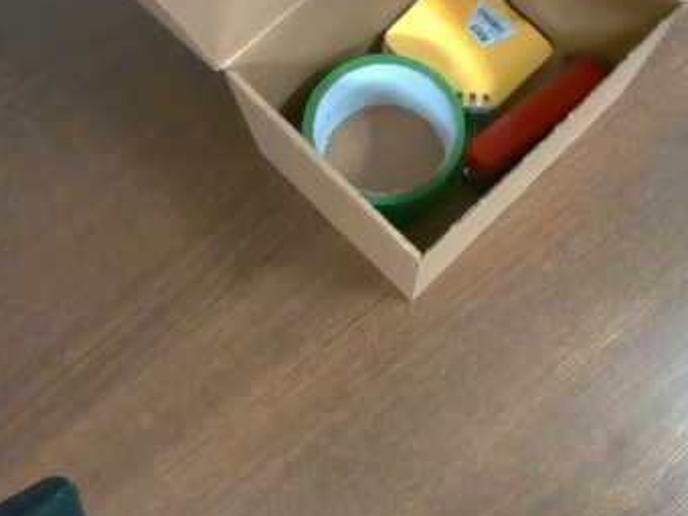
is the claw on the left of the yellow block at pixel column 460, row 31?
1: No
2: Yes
2
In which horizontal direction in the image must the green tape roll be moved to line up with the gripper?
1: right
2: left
1
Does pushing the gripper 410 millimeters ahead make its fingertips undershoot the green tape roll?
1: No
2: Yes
1
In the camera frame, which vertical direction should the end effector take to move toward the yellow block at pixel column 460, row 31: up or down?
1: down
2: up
2
